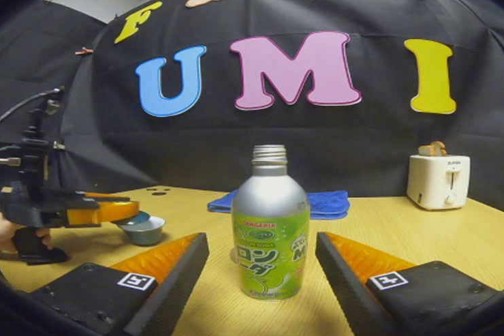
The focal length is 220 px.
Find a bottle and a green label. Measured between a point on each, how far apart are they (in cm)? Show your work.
Bottle: at (271, 202), depth ≈ 17.6 cm
Green label: at (268, 238), depth ≈ 17.3 cm
Gap in the image plane ≈ 3.6 cm
Depth gap = 17.6 - 17.3 = 0.3 cm
Total distance = √(gap in the image plane² + depth gap²) = √(3.6² + 0.3²) = 3.6 cm
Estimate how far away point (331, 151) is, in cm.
58.0
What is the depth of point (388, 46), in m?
0.462
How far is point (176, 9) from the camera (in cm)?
58.3
